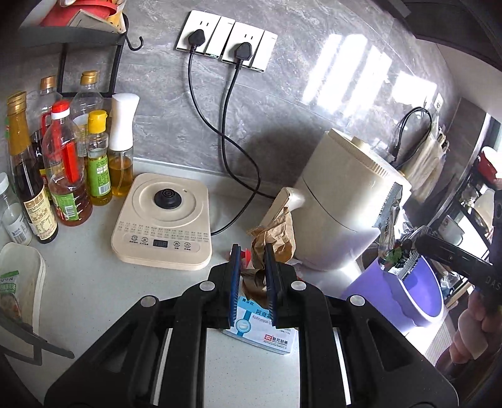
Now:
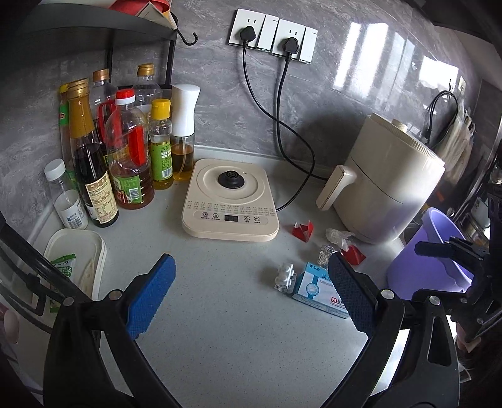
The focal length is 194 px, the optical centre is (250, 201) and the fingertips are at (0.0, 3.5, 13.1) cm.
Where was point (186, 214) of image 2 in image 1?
[116, 236]
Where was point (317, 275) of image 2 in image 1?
[250, 310]
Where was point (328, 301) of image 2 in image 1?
[261, 338]
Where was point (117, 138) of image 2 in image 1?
[54, 153]
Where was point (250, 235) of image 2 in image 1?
[178, 263]
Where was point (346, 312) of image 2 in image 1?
[284, 349]
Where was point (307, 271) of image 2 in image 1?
[239, 306]
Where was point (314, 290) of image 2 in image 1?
[245, 327]
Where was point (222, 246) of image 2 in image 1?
[151, 272]
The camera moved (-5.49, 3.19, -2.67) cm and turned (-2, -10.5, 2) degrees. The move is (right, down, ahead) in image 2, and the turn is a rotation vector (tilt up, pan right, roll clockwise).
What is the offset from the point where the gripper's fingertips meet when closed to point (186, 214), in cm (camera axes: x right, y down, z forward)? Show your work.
Same point in image 1: (116, 236)
Lens distortion: too large to triangulate
Depth by eye ≈ 31.1 cm
Right of the camera ≈ -10.7 cm
Down from the camera ≈ 2.2 cm
Offset = (right, down, depth) - fingertips = (-10.7, 2.2, 31.1) - (0.0, 3.5, 13.1) = (-10.7, -1.3, 18.0) cm
Between the fingers? no
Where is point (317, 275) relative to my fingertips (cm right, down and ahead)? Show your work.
Same point in image 1: (250, 310)
Lens distortion: too large to triangulate
Depth by eye ≈ 27.8 cm
Right of the camera ≈ 10.6 cm
Down from the camera ≈ 11.8 cm
Offset = (right, down, depth) - fingertips = (10.6, 11.8, 27.8) - (0.0, 3.5, 13.1) = (10.6, 8.3, 14.7) cm
Between the fingers? no
